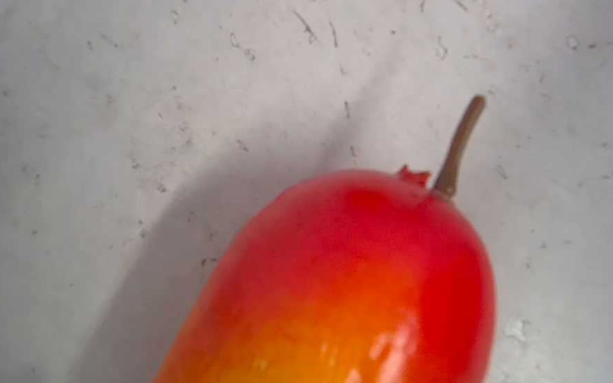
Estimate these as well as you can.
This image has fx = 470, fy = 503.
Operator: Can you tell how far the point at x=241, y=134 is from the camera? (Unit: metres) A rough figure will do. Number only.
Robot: 0.11
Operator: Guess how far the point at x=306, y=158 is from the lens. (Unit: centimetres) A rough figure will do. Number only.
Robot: 11
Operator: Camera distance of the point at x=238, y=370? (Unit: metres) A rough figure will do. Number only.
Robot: 0.08
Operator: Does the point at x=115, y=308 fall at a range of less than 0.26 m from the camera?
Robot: yes
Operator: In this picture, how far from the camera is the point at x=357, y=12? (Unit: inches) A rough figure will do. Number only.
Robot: 5
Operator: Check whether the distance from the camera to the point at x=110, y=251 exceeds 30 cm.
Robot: no
